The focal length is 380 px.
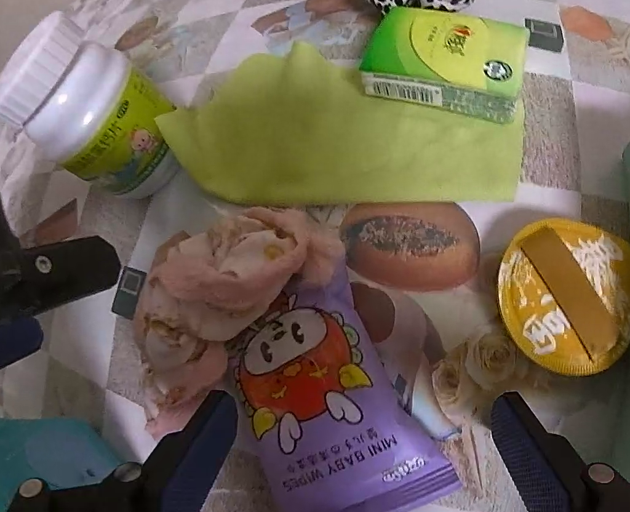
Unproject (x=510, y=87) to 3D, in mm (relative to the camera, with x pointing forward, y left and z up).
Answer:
(114, -69, 63)

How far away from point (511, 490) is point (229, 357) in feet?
0.364

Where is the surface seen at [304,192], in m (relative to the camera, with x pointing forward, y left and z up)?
(0.153, 0.005, 0.026)

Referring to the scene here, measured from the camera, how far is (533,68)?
13.8 cm

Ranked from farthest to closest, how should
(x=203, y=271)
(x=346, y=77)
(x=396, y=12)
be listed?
(x=346, y=77) > (x=396, y=12) > (x=203, y=271)

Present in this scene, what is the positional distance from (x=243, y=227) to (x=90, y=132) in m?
0.081

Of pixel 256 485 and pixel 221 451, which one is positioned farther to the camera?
pixel 256 485

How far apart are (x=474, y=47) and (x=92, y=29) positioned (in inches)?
16.58

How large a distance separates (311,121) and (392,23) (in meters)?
0.058

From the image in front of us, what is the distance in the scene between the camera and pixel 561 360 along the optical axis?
93 mm

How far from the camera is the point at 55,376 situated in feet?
0.604

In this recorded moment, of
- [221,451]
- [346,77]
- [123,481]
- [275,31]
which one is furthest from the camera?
[275,31]

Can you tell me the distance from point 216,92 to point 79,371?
0.567 feet

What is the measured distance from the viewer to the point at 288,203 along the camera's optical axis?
0.155m

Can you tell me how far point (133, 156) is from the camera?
0.157m

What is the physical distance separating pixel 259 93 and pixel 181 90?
0.064 m

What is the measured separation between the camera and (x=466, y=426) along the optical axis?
110mm

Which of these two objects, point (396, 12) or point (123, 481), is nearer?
point (123, 481)

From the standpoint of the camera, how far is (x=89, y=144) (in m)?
0.137

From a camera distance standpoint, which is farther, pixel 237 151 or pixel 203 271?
pixel 237 151

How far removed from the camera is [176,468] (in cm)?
7.1

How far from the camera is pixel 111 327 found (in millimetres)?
174

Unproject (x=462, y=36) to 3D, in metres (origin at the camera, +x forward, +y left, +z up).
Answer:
(0.127, -0.056, 0.091)
